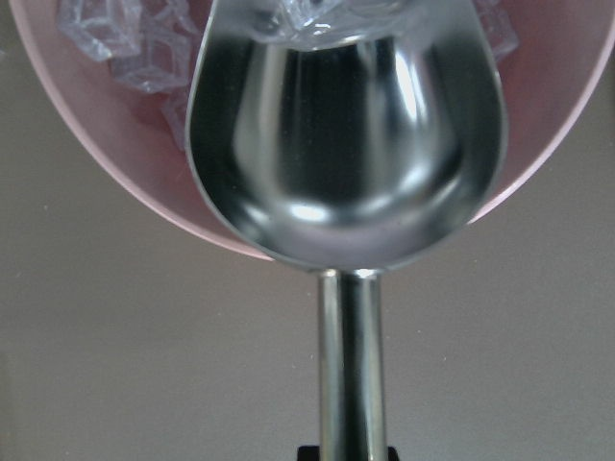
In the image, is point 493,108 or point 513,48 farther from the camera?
point 513,48

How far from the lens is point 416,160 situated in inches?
5.49

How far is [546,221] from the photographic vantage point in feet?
0.849

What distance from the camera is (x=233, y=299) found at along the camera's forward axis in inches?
9.66

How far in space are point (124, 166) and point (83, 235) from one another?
10.6cm

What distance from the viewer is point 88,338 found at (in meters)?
0.240

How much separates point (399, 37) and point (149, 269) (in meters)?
0.171

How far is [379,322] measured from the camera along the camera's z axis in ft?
0.355

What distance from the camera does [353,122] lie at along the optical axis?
0.142m

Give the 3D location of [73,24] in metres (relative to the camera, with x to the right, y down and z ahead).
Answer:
(-0.082, -0.071, 0.154)

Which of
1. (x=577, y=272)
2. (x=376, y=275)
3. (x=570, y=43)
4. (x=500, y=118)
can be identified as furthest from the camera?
(x=577, y=272)

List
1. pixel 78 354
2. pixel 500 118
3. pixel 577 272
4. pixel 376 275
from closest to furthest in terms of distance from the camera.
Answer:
pixel 376 275
pixel 500 118
pixel 78 354
pixel 577 272

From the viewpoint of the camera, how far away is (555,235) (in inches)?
10.25

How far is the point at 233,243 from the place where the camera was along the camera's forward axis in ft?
0.476

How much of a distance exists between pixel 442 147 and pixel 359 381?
0.257 ft

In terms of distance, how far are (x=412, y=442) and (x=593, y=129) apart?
0.211 meters

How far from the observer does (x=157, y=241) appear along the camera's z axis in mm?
238

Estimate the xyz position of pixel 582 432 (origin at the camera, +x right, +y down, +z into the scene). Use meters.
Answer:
(0.171, 0.127, 0.275)

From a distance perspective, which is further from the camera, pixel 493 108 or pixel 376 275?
pixel 493 108

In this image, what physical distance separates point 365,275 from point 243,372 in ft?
0.545

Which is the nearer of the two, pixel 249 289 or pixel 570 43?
pixel 570 43

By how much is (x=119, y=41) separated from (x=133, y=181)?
5.9cm

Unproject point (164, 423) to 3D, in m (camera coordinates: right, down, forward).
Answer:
(-0.080, 0.109, 0.248)
